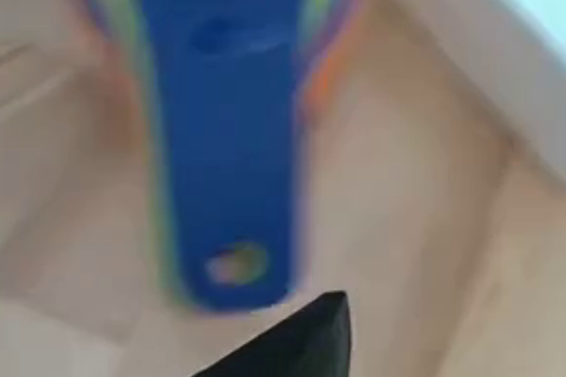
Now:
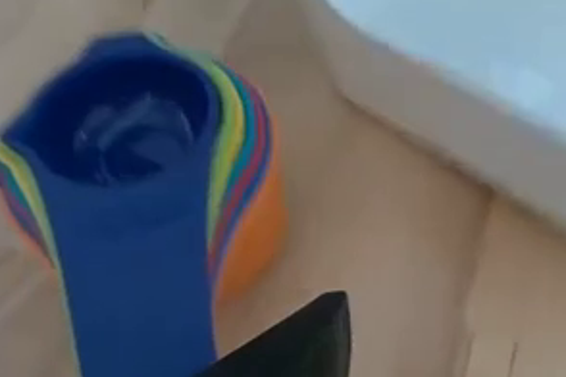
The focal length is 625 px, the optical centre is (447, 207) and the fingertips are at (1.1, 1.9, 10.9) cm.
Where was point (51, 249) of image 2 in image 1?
[130, 48]
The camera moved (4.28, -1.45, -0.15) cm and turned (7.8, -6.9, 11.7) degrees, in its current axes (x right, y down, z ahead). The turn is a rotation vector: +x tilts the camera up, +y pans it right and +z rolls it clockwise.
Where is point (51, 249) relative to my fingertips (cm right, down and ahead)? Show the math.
In image 1: (130, 48)
Lens distortion: small
Corrected for the turn = (130, 48) rotated by (-7.8, 6.9, -11.7) degrees = (209, 196)
Shift in x = 209 − 51 = 158 px
Pixels from centre = 209 − 447 = -238 px
Depth = (focal length × move right − pixels from centre × move ahead) / shift = (625 × 4.28 − (-238) × (-0.15)) / 158 = (2675 − 35.7) / 158 = 2639.3 / 158 = 16.7 cm
Right of the camera = (x − centre x) × depth / focal length = (51 − 447) × 16.7 / 625 = -10.6 cm
Down from the camera = (y − centre y) × depth / focal length = (249 − 207) × 16.7 / 625 = 1.1 cm
Offset = (right, down, depth) − fingertips = (-10.6, 1.1, 16.7) − (1.1, 1.9, 10.9) = (-11.7, -0.8, 5.8) cm
Between the fingers? no
